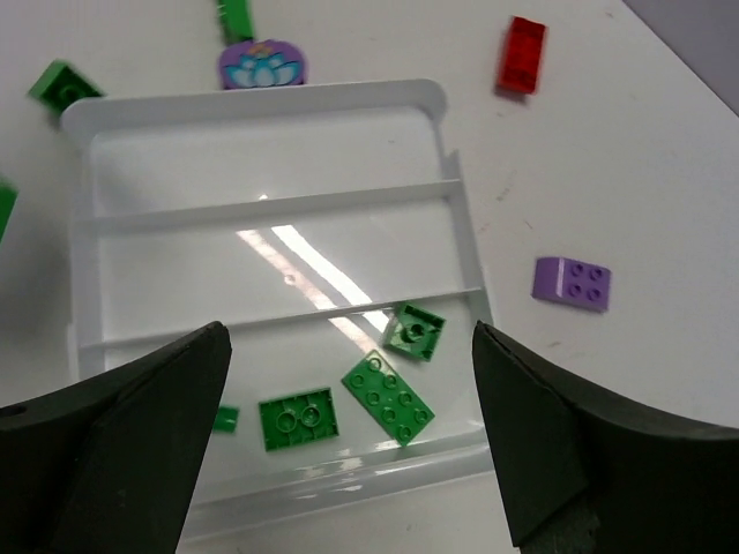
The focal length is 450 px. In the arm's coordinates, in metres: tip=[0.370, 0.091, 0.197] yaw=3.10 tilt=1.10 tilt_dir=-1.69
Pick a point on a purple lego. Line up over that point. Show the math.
Purple lego: at (572, 283)
Where the gripper would land: (321, 357)
Gap right in the picture ≈ 0.188 m
Gap up in the picture ≈ 0.059 m
Picture right, in the arm's axes = (cos(yaw), sin(yaw)) = (cos(3.10), sin(3.10)) = (-0.999, 0.042)
Picture up, in the arm's axes = (-sin(yaw), cos(yaw)) = (-0.042, -0.999)
Move = gap right × picture right + gap up × picture up = 0.188 × (-0.999, 0.042) + 0.059 × (-0.042, -0.999) = (-0.190, -0.051) m
Goal = tip + move = (0.370, 0.091) + (-0.190, -0.051) = (0.180, 0.040) m
Distance to move = √((-0.190)² + (-0.051)²) = 0.197 m
Lined up before the move (within 0.02 m)? 0.197 ≥ 0.02, so no
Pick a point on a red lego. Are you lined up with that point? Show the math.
Red lego: at (521, 54)
Where the gripper would land: (321, 357)
Gap right in the picture ≈ 0.154 m
Gap up in the picture ≈ 0.248 m
Picture right, in the arm's axes = (cos(yaw), sin(yaw)) = (cos(3.10), sin(3.10)) = (-0.999, 0.042)
Picture up, in the arm's axes = (-sin(yaw), cos(yaw)) = (-0.042, -0.999)
Move = gap right × picture right + gap up × picture up = 0.154 × (-0.999, 0.042) + 0.248 × (-0.042, -0.999) = (-0.164, -0.241) m
Goal = tip + move = (0.370, 0.091) + (-0.164, -0.241) = (0.206, -0.150) m
Distance to move = √((-0.164)² + (-0.241)²) = 0.292 m
Lined up (within 0.02 m)? 0.292 ≥ 0.02, so no
